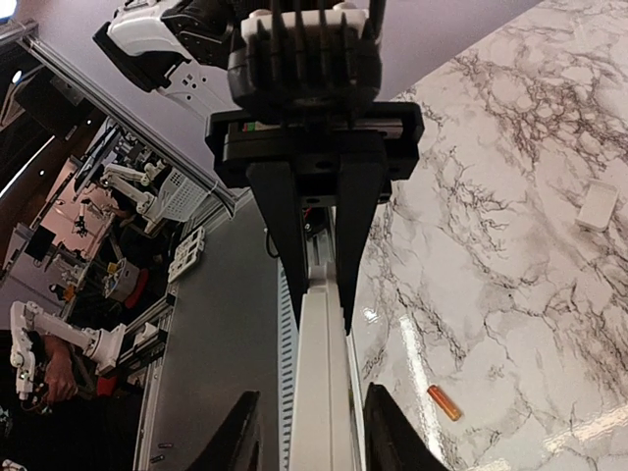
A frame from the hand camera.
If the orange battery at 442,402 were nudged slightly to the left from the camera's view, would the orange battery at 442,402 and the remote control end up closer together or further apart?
closer together

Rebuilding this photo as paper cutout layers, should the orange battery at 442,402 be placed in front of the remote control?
no

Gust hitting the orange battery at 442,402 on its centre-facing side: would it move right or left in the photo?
right

